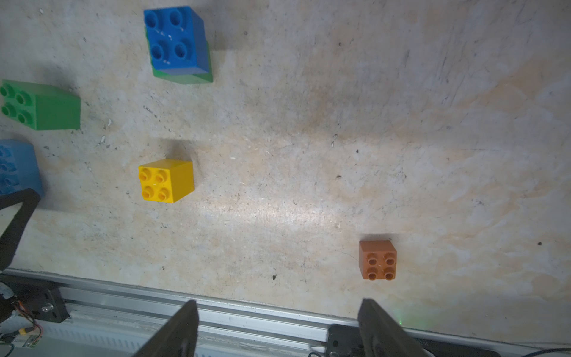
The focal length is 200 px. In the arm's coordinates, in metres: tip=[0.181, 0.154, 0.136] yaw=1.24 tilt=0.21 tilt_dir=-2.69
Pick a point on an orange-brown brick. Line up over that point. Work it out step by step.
Orange-brown brick: pixel (377, 252)
Spot straight below the gripper: (301, 200)
Error right in the picture ≈ 0.079 m
Error up in the picture ≈ -0.039 m
Picture right, in the arm's axes = (cos(yaw), sin(yaw)) = (cos(1.24), sin(1.24)) = (0.325, 0.946)
Picture up, in the arm's axes = (-sin(yaw), cos(yaw)) = (-0.946, 0.325)
Move = error right × picture right + error up × picture up = 0.079 × (0.325, 0.946) + (-0.039) × (-0.946, 0.325) = (0.063, 0.062) m
Target = tip + move = (0.181, 0.154) + (0.063, 0.062) = (0.244, 0.216) m
Length of the move = √(0.063² + 0.062²) = 0.088 m
Lined up already (within 0.02 m)? 0.088 ≥ 0.02, so no
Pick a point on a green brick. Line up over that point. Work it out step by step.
Green brick: pixel (44, 108)
Spot straight below the gripper: (301, 200)
Error right in the picture ≈ -0.243 m
Error up in the picture ≈ 0.088 m
Picture right, in the arm's axes = (cos(yaw), sin(yaw)) = (cos(1.24), sin(1.24)) = (0.325, 0.946)
Picture up, in the arm's axes = (-sin(yaw), cos(yaw)) = (-0.946, 0.325)
Move = error right × picture right + error up × picture up = -0.243 × (0.325, 0.946) + 0.088 × (-0.946, 0.325) = (-0.162, -0.201) m
Target = tip + move = (0.181, 0.154) + (-0.162, -0.201) = (0.019, -0.047) m
Length of the move = √((-0.162)² + (-0.201)²) = 0.258 m
Lined up already (within 0.02 m)? 0.258 ≥ 0.02, so no
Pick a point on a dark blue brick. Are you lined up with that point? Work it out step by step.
Dark blue brick: pixel (175, 26)
Spot straight below the gripper: (301, 200)
Error right in the picture ≈ -0.080 m
Error up in the picture ≈ 0.130 m
Picture right, in the arm's axes = (cos(yaw), sin(yaw)) = (cos(1.24), sin(1.24)) = (0.325, 0.946)
Picture up, in the arm's axes = (-sin(yaw), cos(yaw)) = (-0.946, 0.325)
Move = error right × picture right + error up × picture up = -0.080 × (0.325, 0.946) + 0.130 × (-0.946, 0.325) = (-0.149, -0.033) m
Target = tip + move = (0.181, 0.154) + (-0.149, -0.033) = (0.032, 0.121) m
Length of the move = √((-0.149)² + (-0.033)²) = 0.153 m
Lined up (within 0.02 m)? 0.153 ≥ 0.02, so no
